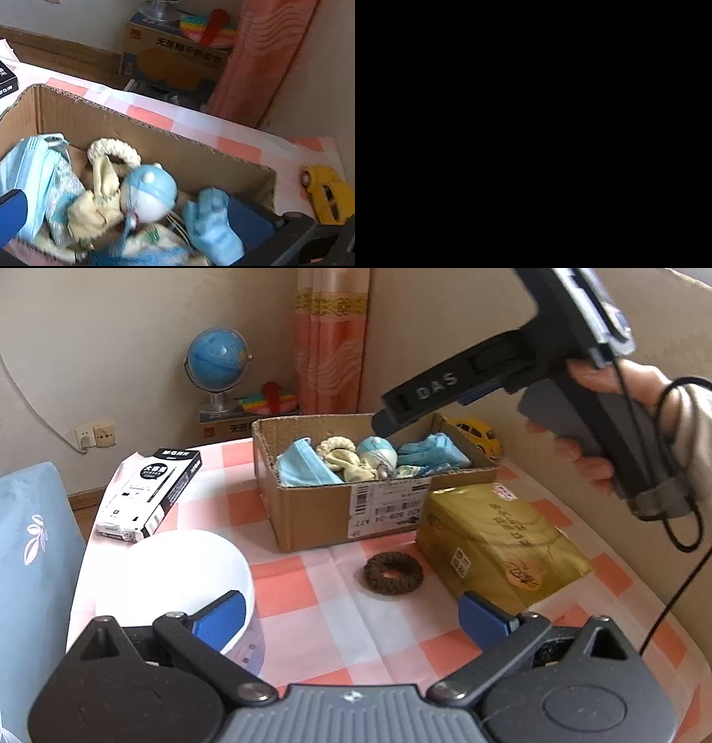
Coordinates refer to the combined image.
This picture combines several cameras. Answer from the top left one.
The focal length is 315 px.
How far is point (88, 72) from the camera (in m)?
1.302
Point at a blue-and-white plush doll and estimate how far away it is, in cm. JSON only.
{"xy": [150, 195], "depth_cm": 23.9}
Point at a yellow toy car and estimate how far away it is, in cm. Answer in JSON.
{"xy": [329, 195], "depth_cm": 28.2}
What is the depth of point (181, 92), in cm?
103.8
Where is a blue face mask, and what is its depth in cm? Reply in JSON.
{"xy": [34, 170], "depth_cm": 22.4}
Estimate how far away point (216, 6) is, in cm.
104.8
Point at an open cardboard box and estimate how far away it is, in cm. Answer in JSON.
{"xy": [55, 111], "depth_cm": 29.0}
